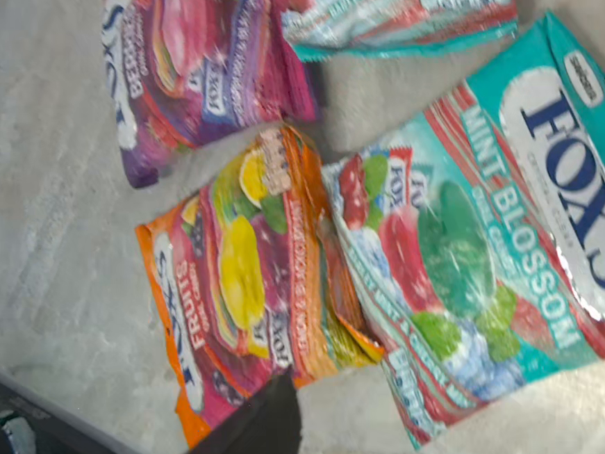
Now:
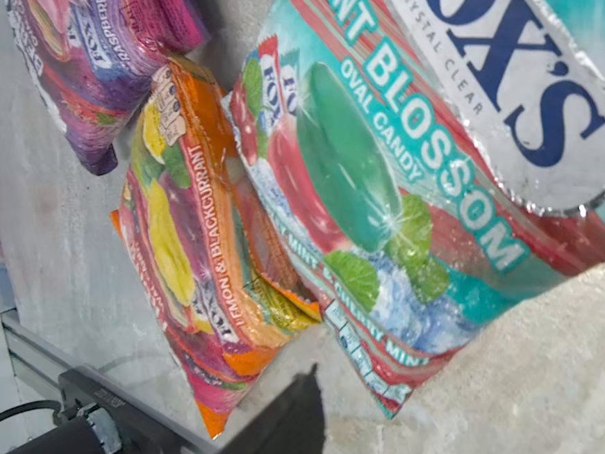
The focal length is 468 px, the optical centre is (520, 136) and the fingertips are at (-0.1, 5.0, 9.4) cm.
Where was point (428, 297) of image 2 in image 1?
[498, 358]
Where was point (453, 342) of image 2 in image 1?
[503, 393]
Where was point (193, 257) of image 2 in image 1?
[272, 290]
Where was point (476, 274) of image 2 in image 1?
[541, 348]
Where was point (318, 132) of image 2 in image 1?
[439, 226]
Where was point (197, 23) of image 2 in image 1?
[313, 104]
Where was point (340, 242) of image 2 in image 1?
[433, 306]
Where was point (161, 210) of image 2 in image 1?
[244, 244]
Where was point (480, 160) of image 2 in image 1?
[564, 276]
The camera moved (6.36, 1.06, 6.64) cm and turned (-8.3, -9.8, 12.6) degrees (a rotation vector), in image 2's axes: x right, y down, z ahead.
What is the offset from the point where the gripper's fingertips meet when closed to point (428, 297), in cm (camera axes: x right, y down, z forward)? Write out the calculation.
Match in image 1: (498, 358)
Lens distortion: small
With the camera's turn undone = (498, 358) rotated by (8.3, 9.8, -12.6) degrees = (617, 274)
Parallax in x = 617 - 428 = 189 px
Pixels from centre = 617 - 520 = 97 px
Depth = (focal length * move right - pixels from centre * move ahead) / parallax = (468 * 6.36 - 97 * 6.64) / 189 = (2976.48 - 644.08) / 189 = 2332.4 / 189 = 12.3 cm
Right of the camera: about -2.4 cm
Down from the camera: about 4.0 cm
Offset = (right, down, depth) - fingertips = (-2.4, 4.0, 12.3) - (-0.1, 5.0, 9.4) = (-2.3, -1.0, 2.9) cm
Is that point where the fingertips would close? no
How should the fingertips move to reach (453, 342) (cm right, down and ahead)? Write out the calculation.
Match in image 1: (503, 393)
Lens distortion: small
With the camera's turn undone = (503, 393) rotated by (8.3, 9.8, -12.6) degrees = (628, 304)
Parallax in x = 628 - 453 = 175 px
Pixels from centre = 628 - 520 = 108 px
Depth = (focal length * move right - pixels from centre * move ahead) / parallax = (468 * 6.36 - 108 * 6.64) / 175 = (2976.48 - 717.12) / 175 = 2259.36 / 175 = 12.9 cm
Right of the camera: about -1.8 cm
Down from the camera: about 5.3 cm
Offset = (right, down, depth) - fingertips = (-1.8, 5.3, 12.9) - (-0.1, 5.0, 9.4) = (-1.7, 0.3, 3.5) cm
Is that point where the fingertips would close? no
